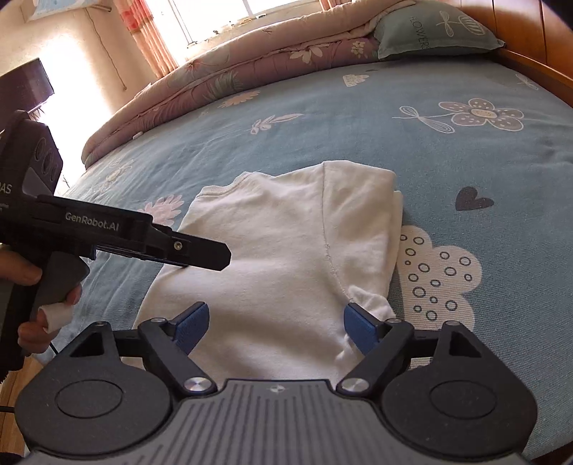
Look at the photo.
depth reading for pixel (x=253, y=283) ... 7.5 in
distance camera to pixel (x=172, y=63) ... 80.3 in
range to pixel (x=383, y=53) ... 23.4 in
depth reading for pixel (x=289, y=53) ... 30.9 in
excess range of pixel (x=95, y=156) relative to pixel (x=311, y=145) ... 33.8 in
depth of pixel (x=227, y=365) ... 6.5 in
